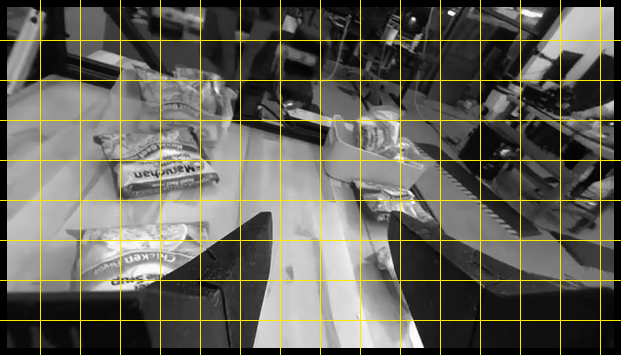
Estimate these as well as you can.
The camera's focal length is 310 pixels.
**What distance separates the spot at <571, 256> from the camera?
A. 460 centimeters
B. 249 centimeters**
B

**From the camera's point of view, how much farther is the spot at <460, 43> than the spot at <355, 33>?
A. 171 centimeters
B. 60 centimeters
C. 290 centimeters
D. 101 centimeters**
D

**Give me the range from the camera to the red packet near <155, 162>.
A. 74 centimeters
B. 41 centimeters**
B

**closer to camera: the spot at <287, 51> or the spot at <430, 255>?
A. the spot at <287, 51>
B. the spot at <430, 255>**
B

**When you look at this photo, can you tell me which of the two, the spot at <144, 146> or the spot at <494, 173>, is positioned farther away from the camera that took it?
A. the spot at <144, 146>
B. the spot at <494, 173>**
B

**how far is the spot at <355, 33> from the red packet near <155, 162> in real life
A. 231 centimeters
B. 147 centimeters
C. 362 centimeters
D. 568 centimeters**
C

